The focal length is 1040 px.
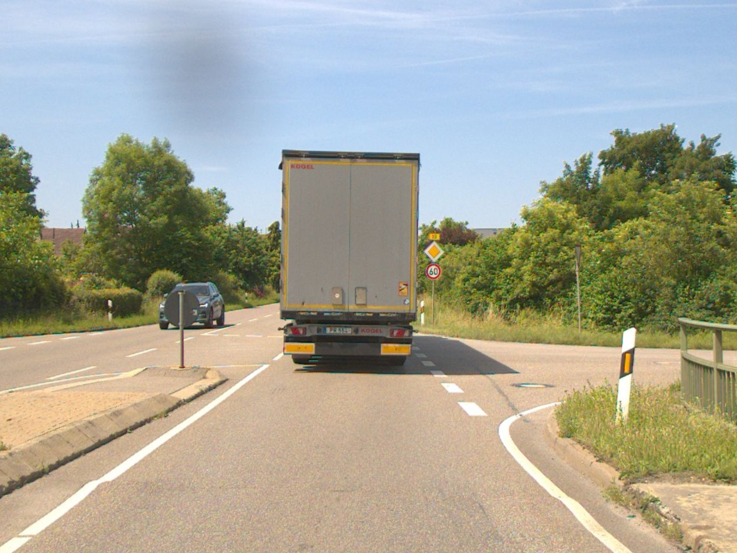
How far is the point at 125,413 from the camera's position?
36.9 feet

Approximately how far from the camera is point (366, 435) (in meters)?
11.0

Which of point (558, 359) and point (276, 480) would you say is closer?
point (276, 480)

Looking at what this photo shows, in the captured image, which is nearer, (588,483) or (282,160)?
(588,483)

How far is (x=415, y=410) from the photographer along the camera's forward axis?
13477mm

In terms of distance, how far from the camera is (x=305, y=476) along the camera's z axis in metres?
8.47

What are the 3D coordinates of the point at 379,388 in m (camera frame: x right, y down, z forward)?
(0.17, 1.69, 16.32)

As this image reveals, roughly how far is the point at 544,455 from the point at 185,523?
4094mm

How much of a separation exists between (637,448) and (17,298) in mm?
34477

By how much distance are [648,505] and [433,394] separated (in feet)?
28.4

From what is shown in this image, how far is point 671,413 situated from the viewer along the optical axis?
9.86 metres

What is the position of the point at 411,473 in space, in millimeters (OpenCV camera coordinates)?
(370, 1587, 8766)

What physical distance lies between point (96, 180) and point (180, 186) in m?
6.08

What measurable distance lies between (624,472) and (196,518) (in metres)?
3.22

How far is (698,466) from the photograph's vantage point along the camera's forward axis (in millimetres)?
7572

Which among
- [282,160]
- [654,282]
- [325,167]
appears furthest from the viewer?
[654,282]

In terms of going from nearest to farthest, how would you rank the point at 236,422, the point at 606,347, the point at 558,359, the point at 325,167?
1. the point at 236,422
2. the point at 325,167
3. the point at 558,359
4. the point at 606,347

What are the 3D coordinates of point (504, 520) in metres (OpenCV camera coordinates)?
(0.91, 1.55, 6.90)

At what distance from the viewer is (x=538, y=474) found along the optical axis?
28.2 feet

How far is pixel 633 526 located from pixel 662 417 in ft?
11.0

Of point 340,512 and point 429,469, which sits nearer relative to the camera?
point 340,512

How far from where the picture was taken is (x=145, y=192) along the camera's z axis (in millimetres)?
73465

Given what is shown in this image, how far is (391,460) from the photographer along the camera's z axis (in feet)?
30.8
